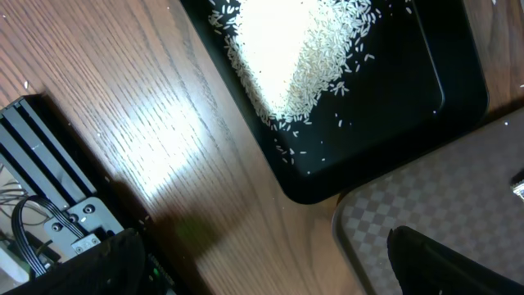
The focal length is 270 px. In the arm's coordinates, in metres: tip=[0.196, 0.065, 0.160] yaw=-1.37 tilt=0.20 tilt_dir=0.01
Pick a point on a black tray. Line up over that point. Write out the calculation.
Black tray: pixel (413, 105)
Going straight down, the gripper lands at: (256, 142)
Offset right in the image ≈ 0.151 m
Offset up in the image ≈ 0.034 m
Image right, in the arm's axes = (cos(yaw), sin(yaw)) = (cos(-1.37), sin(-1.37)) = (0.199, -0.980)
Image up, in the arm's axes = (-sin(yaw), cos(yaw)) = (0.980, 0.199)
Move = offset right × image right + offset up × image up = 0.151 × (0.199, -0.980) + 0.034 × (0.980, 0.199) = (0.063, -0.141) m
Target = tip + move = (0.196, 0.065) + (0.063, -0.141) = (0.259, -0.076) m
Distance to move = √(0.063² + (-0.141)²) = 0.154 m
Lined up to begin with (within 0.02 m)? 0.154 ≥ 0.02, so no
